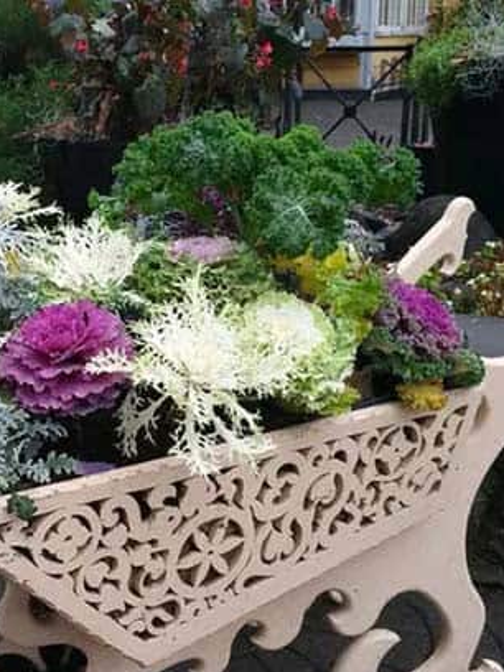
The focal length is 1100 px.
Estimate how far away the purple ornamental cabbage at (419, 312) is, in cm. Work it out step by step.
Opposite edges: (378, 311), (462, 347)
Real size ~ 16.3 cm
Size in pixels = sqrt((462 - 378)**2 + (347 - 311)**2) = 91 px
Distance from the camera = focal length * real size / size in pixels = 1100 * 16.3 / 91 = 197.0 cm
